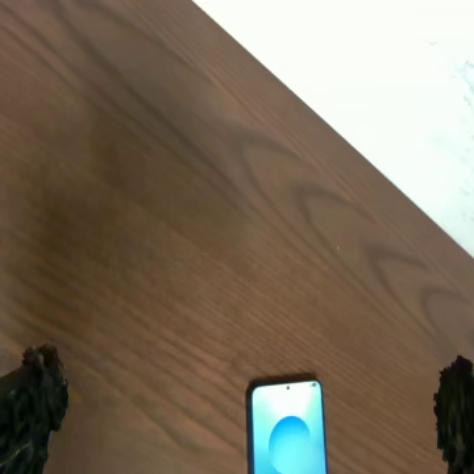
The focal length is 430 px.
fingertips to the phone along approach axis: 17.2 centimeters
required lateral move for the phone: right
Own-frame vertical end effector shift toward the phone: down
